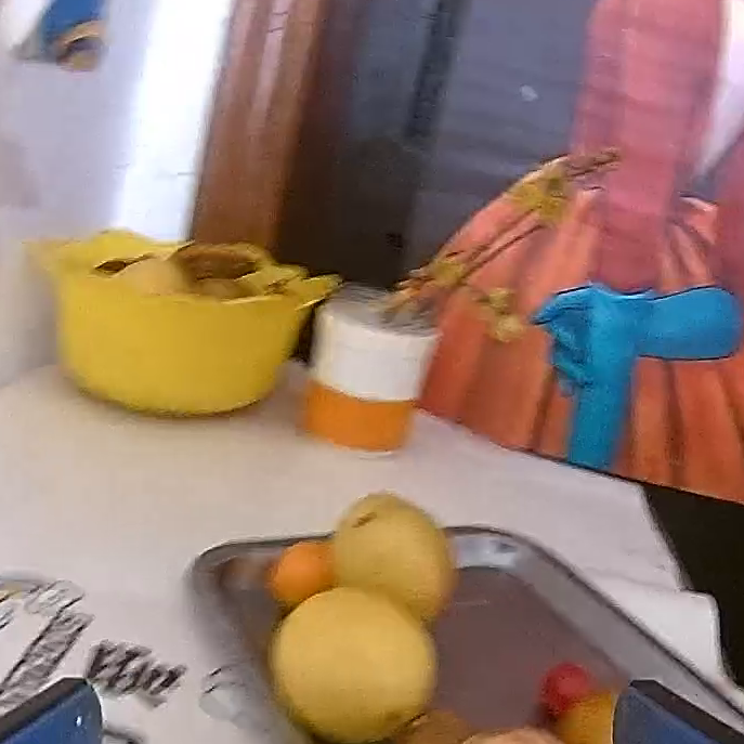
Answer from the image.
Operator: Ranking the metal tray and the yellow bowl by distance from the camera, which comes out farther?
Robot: the yellow bowl
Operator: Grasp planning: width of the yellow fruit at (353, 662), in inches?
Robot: about 2.2 inches
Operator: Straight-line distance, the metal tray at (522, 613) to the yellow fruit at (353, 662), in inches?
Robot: about 6.0 inches
